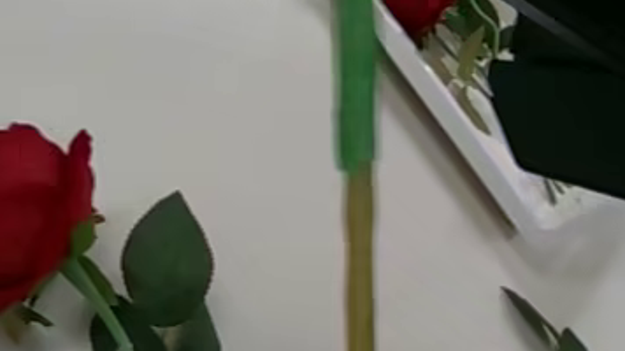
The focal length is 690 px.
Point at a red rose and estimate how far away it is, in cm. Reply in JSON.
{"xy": [2, 216], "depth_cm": 26.9}
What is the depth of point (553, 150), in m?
0.12
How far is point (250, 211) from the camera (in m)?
0.45
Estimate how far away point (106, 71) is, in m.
0.43
